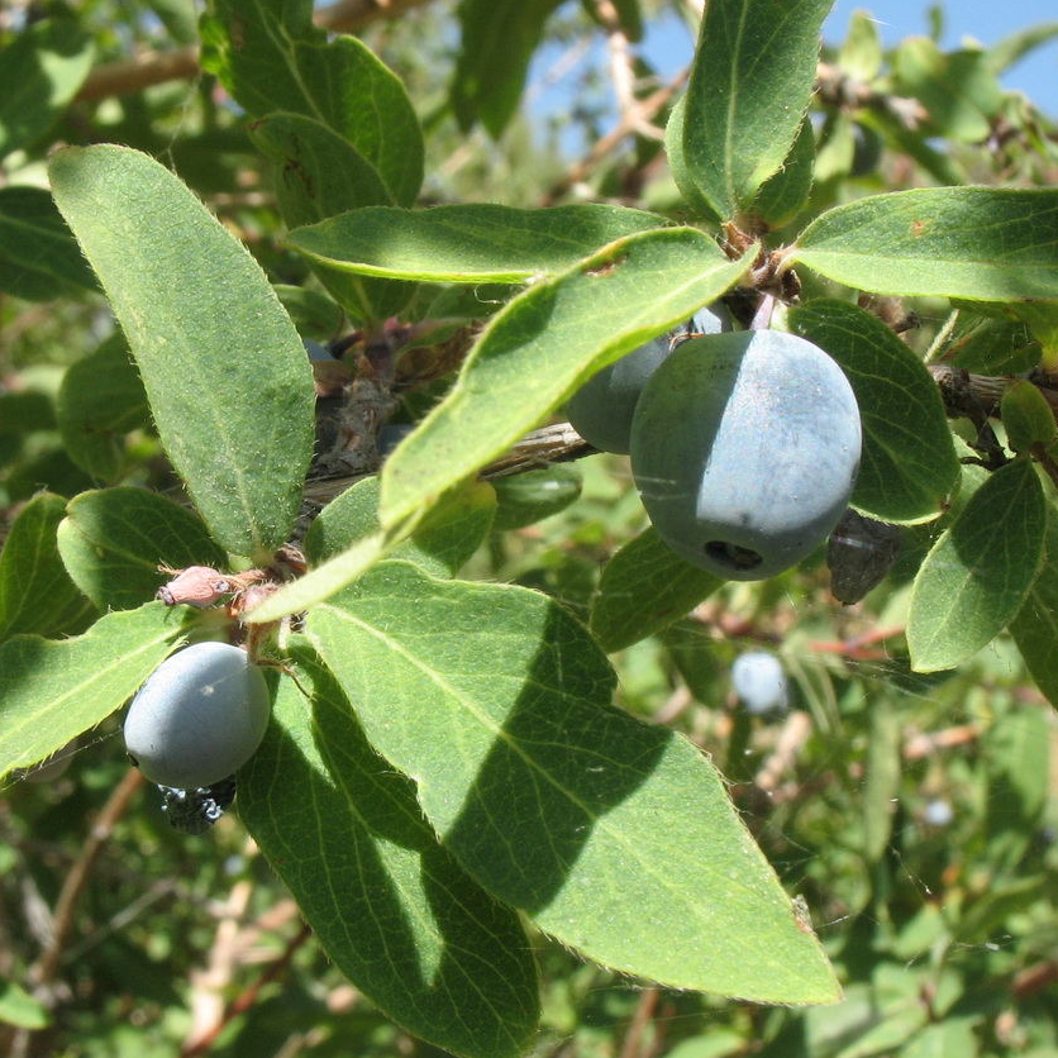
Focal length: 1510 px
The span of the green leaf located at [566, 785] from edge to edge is 10 mm.
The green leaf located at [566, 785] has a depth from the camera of 67 mm.
